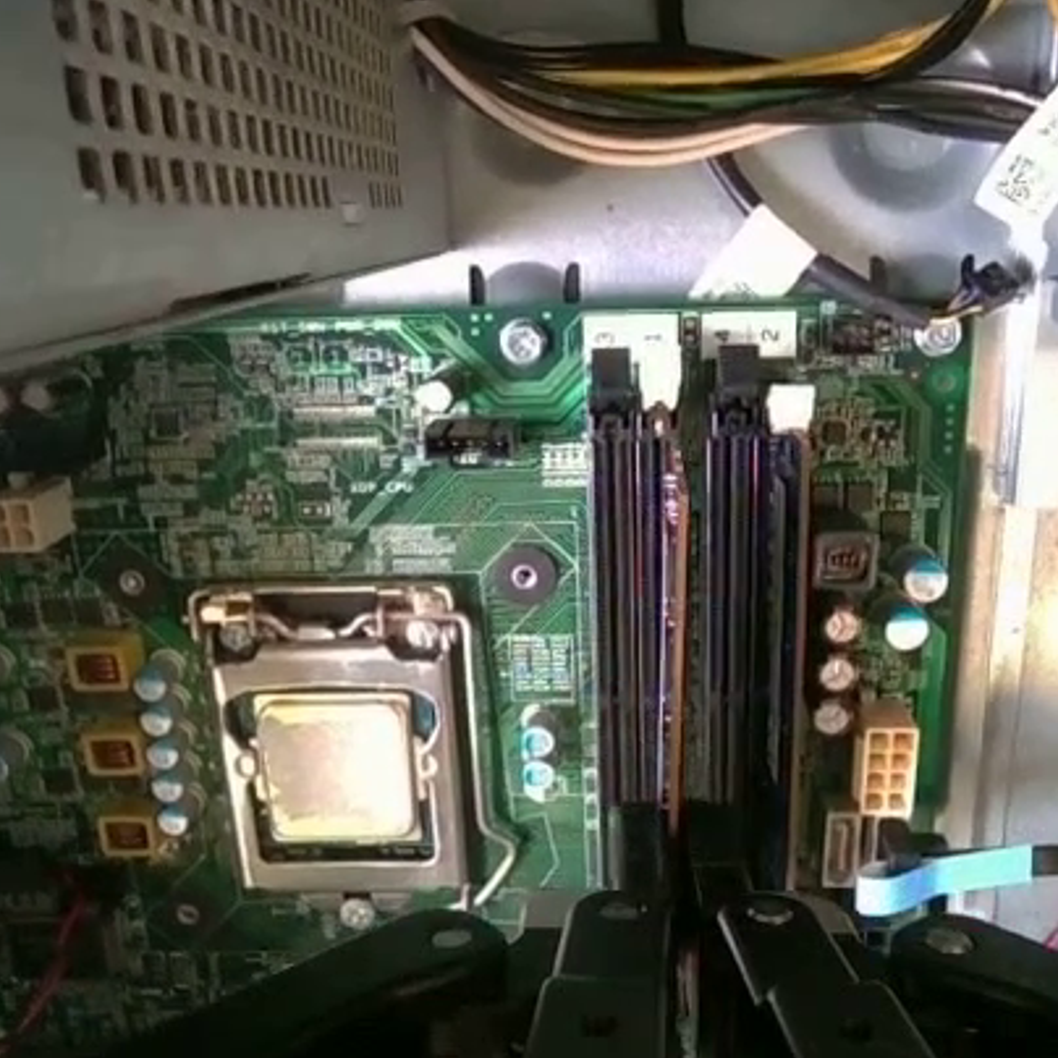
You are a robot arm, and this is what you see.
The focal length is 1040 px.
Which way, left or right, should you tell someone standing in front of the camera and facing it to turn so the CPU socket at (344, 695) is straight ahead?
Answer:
right
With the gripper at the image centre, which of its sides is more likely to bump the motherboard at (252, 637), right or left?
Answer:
left
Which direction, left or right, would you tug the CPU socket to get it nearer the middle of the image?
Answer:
right
